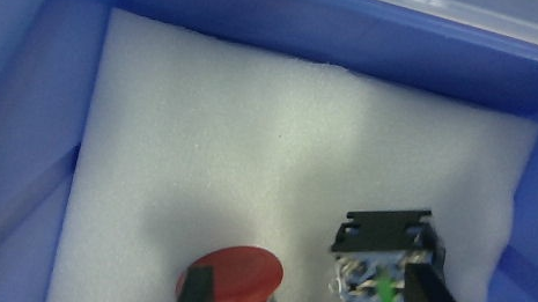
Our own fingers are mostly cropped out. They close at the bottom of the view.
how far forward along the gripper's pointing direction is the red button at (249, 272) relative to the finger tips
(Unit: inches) Approximately 1.1 in.
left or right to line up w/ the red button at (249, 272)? Left.
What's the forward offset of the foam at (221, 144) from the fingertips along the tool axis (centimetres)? Approximately 4.7 cm.
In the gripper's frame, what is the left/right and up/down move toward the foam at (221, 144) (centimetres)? 3.0 cm to the left, 3.5 cm up.
